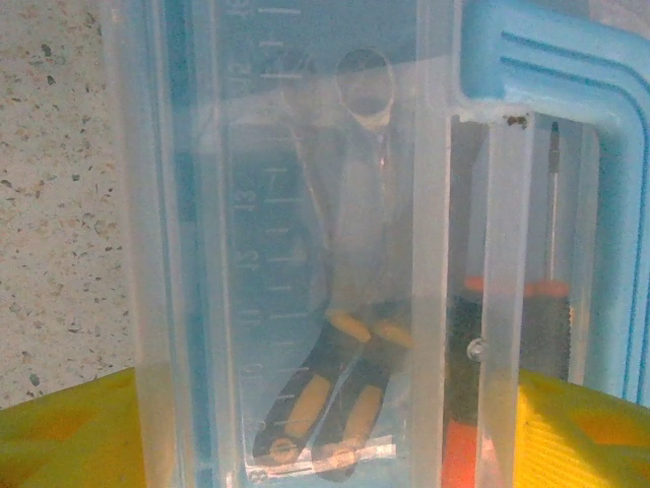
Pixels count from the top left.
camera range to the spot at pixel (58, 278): 17.1 cm.
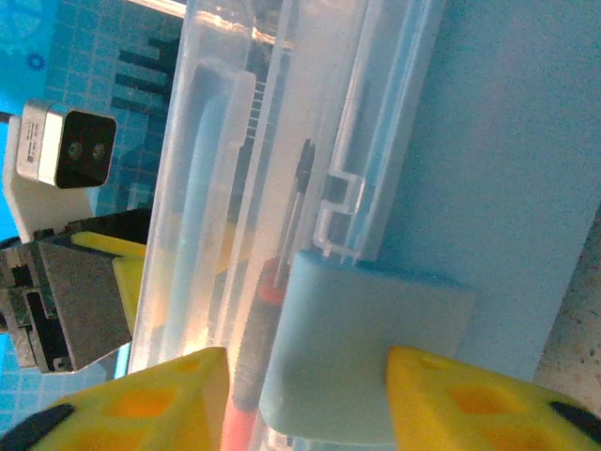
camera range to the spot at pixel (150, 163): 70.2 cm.
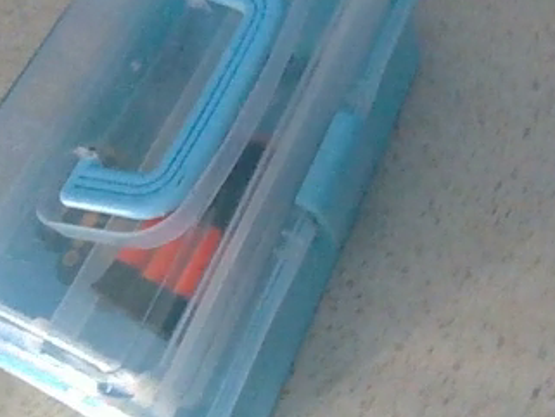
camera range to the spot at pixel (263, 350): 29.9 cm.
